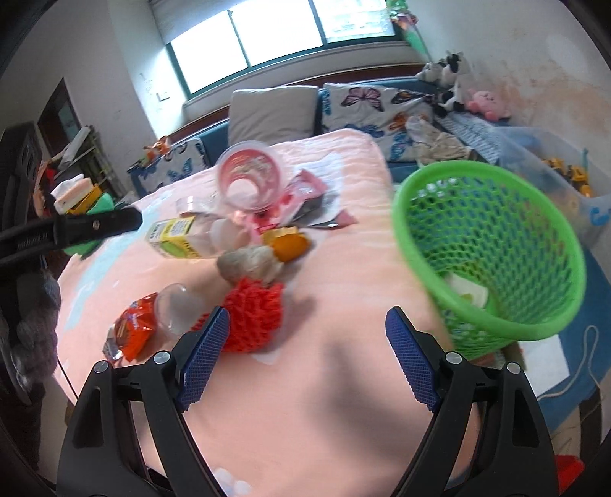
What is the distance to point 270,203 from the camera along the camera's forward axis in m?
0.29

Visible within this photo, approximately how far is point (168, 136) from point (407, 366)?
2.03 m

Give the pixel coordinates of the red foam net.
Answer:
(256, 317)

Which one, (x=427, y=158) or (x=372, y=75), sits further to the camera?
(x=372, y=75)

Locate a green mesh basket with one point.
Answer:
[492, 244]

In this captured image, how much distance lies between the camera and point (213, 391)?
0.17m

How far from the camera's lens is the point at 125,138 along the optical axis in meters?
1.32

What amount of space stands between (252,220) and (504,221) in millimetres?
394

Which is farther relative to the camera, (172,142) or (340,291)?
(172,142)

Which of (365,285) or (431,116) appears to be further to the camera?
(431,116)

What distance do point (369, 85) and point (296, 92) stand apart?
39.8cm

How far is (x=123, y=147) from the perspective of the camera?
1366 millimetres

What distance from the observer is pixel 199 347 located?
78 millimetres

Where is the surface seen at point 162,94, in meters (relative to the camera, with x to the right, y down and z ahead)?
(-1.210, -1.269, 1.371)

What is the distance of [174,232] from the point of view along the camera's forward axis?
11.18 inches

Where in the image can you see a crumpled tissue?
[248,262]

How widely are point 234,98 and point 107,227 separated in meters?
1.33

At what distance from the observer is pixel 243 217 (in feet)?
1.06

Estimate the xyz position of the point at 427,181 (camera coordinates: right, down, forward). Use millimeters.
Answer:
(162, -88, 280)

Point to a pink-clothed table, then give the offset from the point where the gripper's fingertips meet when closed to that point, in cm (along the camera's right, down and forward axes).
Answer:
(305, 382), offset (-0.2, 6.6, 2.8)

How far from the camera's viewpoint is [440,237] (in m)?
0.35
